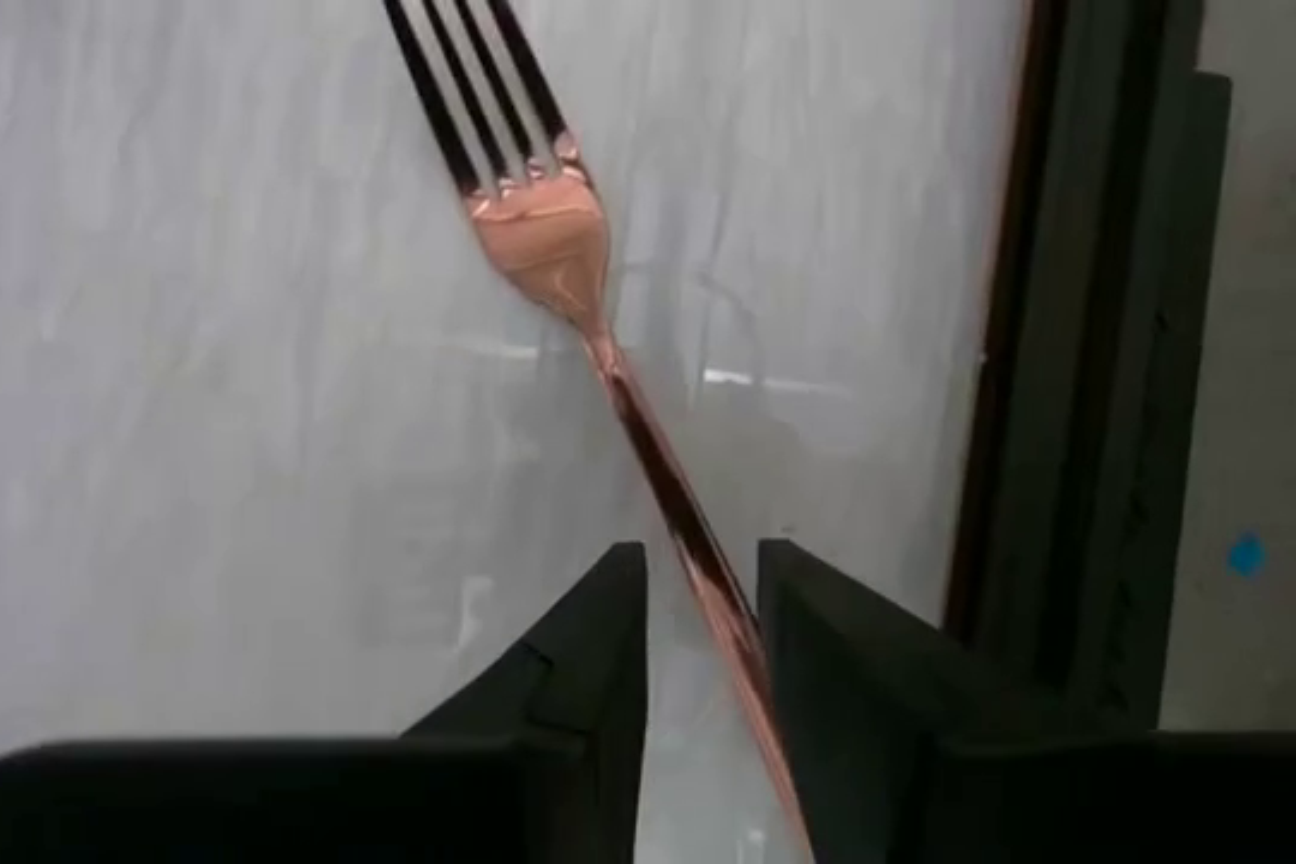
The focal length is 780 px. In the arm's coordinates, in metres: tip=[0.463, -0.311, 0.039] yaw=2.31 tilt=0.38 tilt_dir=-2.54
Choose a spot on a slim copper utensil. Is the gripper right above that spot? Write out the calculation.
Slim copper utensil: pixel (534, 212)
Where the gripper would land: (667, 546)
Error right in the picture ~ -0.022 m
Error up in the picture ~ 0.057 m
Picture right, in the arm's axes = (cos(yaw), sin(yaw)) = (cos(2.31), sin(2.31)) = (-0.674, 0.739)
Picture up, in the arm's axes = (-sin(yaw), cos(yaw)) = (-0.739, -0.674)
Move = error right * picture right + error up * picture up = -0.022 * (-0.674, 0.739) + 0.057 * (-0.739, -0.674) = (-0.027, -0.055) m
New position = tip + move = (0.463, -0.311) + (-0.027, -0.055) = (0.436, -0.366) m
Distance to move = sqrt((-0.027)**2 + (-0.055)**2) = 0.061 m
Lined up (within 0.02 m)? 0.061 >= 0.02, so no
